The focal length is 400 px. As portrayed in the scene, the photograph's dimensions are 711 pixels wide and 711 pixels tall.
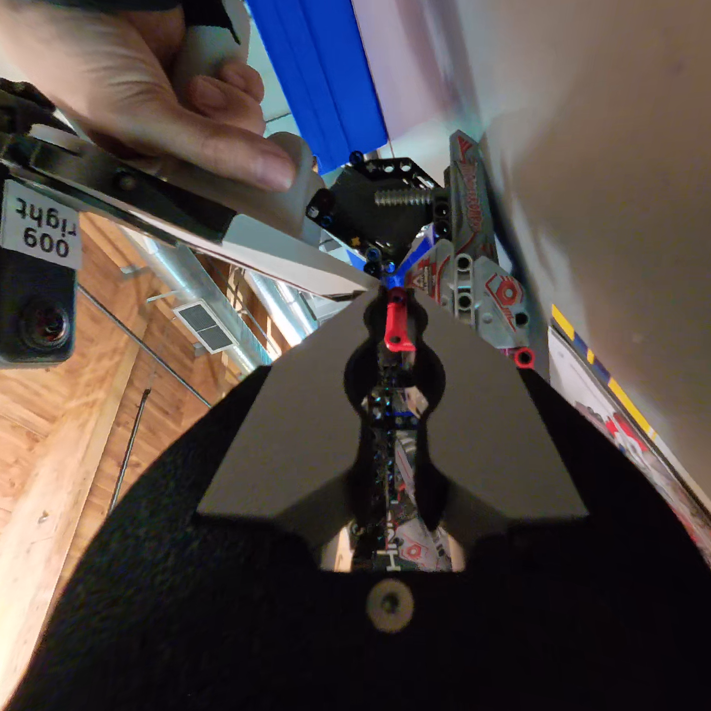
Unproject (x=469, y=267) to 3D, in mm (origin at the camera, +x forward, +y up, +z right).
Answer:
(159, 37, 48)

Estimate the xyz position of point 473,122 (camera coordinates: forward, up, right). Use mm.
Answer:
(165, 103, 53)

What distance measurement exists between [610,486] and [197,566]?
68mm

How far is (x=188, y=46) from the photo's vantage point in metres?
0.17

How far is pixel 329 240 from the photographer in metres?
4.98

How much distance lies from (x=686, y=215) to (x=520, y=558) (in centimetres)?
6.9

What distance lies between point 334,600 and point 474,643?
0.70 inches

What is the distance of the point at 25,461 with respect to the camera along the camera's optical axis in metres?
2.88

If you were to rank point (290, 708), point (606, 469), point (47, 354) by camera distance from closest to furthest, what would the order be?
point (290, 708) → point (606, 469) → point (47, 354)

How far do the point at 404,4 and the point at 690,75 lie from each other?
8.70 inches

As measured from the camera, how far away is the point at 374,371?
0.11 meters

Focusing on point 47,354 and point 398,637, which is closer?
point 398,637

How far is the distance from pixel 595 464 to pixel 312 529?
0.171 ft

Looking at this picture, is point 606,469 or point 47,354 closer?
point 606,469

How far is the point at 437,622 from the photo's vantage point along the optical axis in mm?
50

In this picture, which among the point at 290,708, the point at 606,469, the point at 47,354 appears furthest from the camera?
the point at 47,354

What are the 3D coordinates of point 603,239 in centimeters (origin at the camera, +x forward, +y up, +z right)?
(9.7, 3.1, 6.6)

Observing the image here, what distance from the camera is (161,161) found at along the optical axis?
0.538 feet

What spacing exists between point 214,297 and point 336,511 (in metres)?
4.48

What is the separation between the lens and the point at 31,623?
2264 millimetres

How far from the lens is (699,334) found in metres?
0.07

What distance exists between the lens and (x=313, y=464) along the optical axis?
75 millimetres
